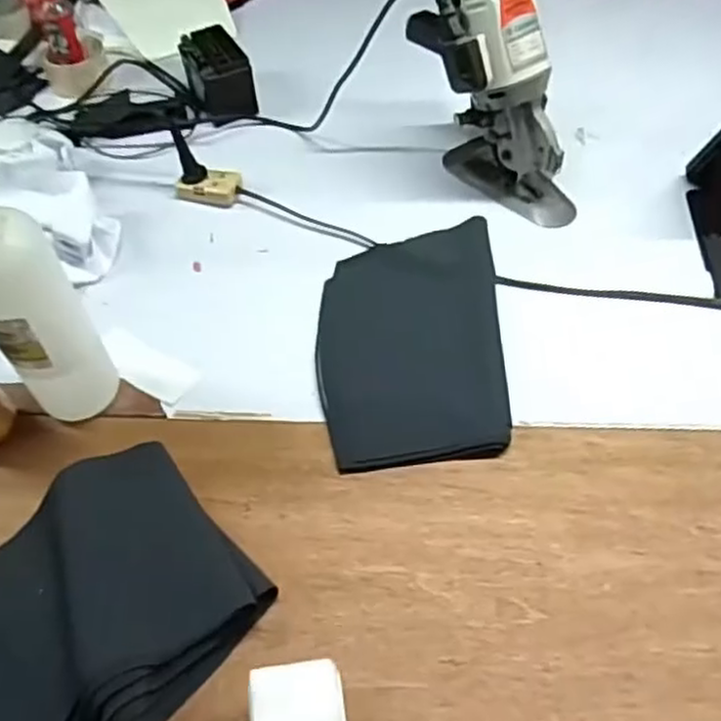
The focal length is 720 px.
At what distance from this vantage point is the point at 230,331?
802mm

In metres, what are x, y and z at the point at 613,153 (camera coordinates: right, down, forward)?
(0.324, -0.265, 0.928)

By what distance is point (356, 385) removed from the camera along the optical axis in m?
0.717

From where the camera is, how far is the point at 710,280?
784 millimetres

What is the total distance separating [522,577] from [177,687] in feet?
0.917

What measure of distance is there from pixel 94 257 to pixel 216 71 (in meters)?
0.325

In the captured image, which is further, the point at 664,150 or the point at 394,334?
the point at 664,150

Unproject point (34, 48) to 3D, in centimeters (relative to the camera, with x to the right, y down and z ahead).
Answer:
(-53.5, -51.2, 118.8)

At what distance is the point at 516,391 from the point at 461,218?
26.3cm

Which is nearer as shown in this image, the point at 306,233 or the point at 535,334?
the point at 535,334

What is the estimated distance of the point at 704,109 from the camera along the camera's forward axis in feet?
3.248

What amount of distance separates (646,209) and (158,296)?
0.584 m

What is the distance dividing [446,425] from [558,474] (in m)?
0.108

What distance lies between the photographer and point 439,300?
770 millimetres

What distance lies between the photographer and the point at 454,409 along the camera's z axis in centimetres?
68.3

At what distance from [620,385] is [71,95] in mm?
905

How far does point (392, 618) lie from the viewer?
1.885 feet

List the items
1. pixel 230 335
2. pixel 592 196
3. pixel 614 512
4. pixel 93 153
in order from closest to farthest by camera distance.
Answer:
1. pixel 614 512
2. pixel 230 335
3. pixel 592 196
4. pixel 93 153

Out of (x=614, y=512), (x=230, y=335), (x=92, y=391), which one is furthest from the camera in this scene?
(x=230, y=335)

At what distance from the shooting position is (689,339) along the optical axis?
745 mm

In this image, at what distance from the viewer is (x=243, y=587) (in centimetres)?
57.1

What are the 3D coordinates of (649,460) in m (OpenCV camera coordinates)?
(0.258, 0.089, 0.646)

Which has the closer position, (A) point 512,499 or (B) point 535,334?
(A) point 512,499
